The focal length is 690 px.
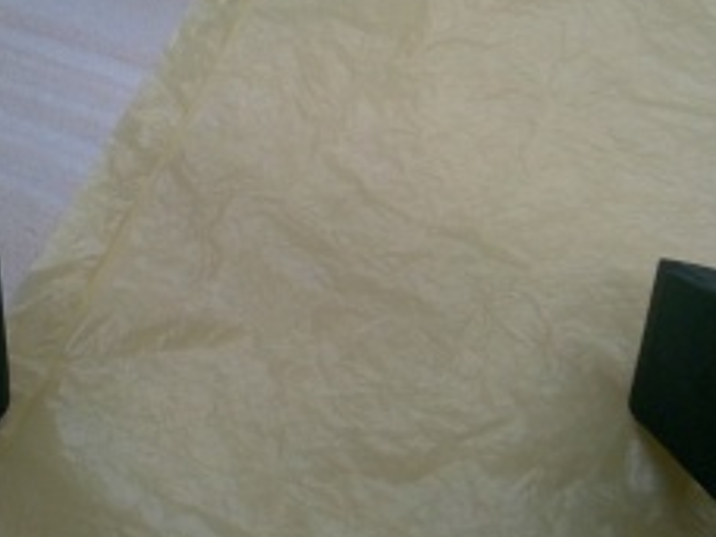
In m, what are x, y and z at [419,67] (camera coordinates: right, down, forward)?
(0.011, -0.038, 0.131)

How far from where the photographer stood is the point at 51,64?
12.3 centimetres

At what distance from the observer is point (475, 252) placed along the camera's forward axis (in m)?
0.118

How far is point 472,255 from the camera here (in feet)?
0.386

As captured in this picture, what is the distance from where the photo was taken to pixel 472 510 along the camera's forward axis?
10.4cm

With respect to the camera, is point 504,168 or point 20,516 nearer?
point 20,516

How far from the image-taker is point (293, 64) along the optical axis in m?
0.128

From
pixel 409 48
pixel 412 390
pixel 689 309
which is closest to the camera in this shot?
pixel 689 309

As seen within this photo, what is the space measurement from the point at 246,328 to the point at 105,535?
0.036 meters

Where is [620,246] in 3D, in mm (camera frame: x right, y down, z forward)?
(43, -4, 122)

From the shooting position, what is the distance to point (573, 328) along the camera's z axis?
116 mm

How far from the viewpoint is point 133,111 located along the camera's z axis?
0.396ft

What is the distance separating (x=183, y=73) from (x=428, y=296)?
0.202 ft

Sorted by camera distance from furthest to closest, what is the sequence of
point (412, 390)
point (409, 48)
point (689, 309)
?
1. point (409, 48)
2. point (412, 390)
3. point (689, 309)

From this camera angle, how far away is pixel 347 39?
132 millimetres

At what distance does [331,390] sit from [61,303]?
0.045 meters

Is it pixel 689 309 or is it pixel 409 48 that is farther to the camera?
pixel 409 48

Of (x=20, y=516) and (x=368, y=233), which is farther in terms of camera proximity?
(x=368, y=233)

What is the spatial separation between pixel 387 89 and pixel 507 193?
29 mm

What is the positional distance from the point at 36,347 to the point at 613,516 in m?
0.090

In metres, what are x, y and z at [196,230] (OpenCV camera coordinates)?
(-0.027, -0.006, 0.113)

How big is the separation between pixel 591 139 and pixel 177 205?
0.246 ft

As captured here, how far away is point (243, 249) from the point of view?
0.113 metres
